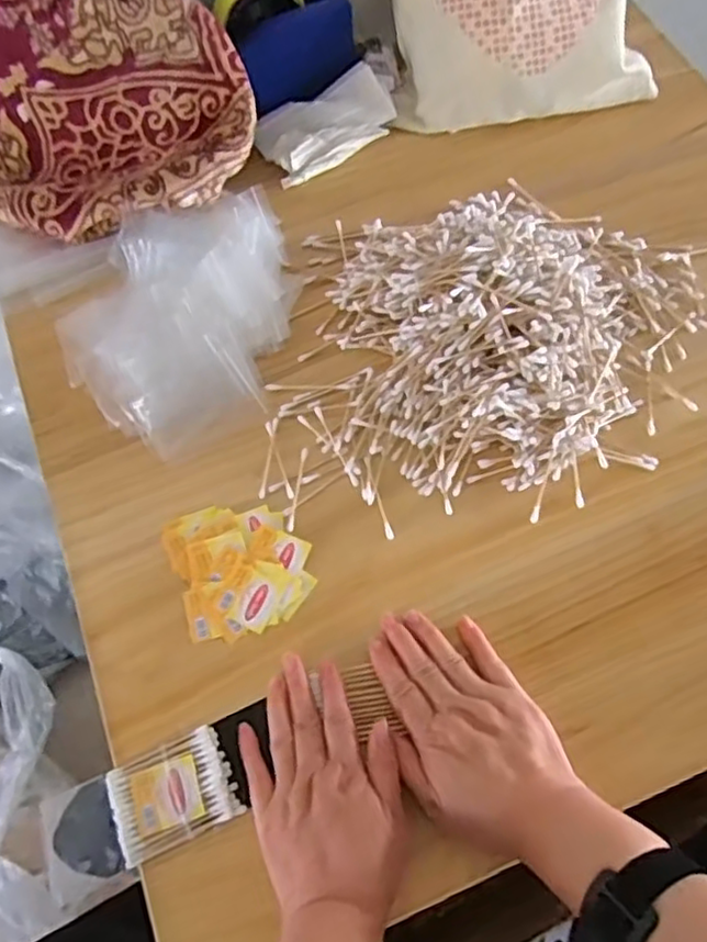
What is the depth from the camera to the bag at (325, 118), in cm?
72.6
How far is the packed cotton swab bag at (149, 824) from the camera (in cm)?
46.9
